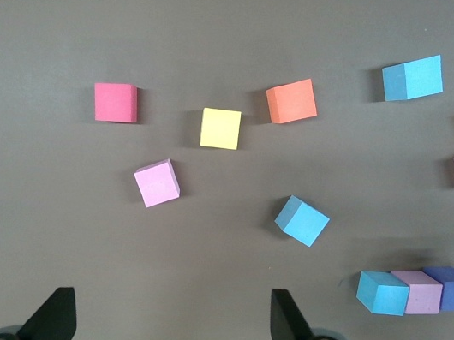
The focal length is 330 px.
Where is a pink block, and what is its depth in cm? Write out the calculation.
Position in the image: (116, 98)
Edges: (95, 102), (136, 102)
Size in the image = 136 - 95 = 41 px
Real size ≈ 6.6 cm
Distance = focal length × real size / size in the image = 330 × 6.6 / 41 = 53.1 cm
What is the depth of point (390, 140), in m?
0.618
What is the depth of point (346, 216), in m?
0.643
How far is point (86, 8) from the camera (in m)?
0.564
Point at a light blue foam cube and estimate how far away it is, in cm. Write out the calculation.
Position in the image: (382, 292)
Edges: (379, 314), (387, 273)
Size in the image = √((387 - 379)² + (314 - 273)²) = 42 px
Real size ≈ 8.3 cm
Distance = focal length × real size / size in the image = 330 × 8.3 / 42 = 65.2 cm
